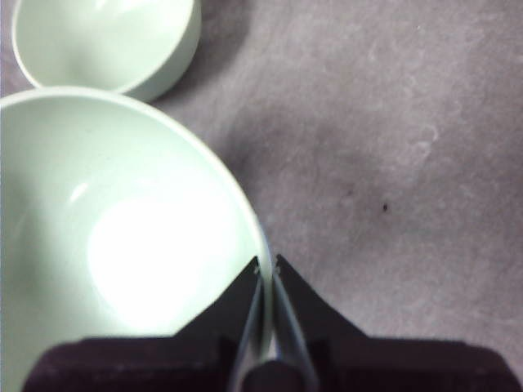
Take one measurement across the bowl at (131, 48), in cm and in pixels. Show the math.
Real size: about 12.6 cm
Opposite edges: (14, 50), (194, 50)
Size in the image = 194 - 14 = 180 px
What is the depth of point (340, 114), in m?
0.26
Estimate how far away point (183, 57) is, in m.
0.25
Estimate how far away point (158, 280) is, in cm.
17.5
